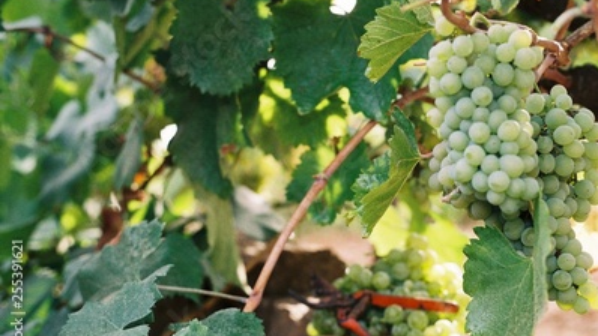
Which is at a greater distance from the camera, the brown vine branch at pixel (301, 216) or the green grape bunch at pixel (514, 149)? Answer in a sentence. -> The brown vine branch lies farther out.
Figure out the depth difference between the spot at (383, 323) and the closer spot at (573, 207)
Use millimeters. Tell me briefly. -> 282 mm, approximately.
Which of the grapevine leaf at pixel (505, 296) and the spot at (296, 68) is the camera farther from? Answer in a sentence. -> I think the spot at (296, 68).
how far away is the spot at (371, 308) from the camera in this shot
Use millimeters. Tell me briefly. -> About 1250 mm from the camera.
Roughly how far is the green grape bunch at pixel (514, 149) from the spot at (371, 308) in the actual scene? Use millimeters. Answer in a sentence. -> It comes to 405 mm.
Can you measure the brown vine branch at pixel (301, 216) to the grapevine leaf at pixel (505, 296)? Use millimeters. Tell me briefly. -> Best guess: 249 mm.
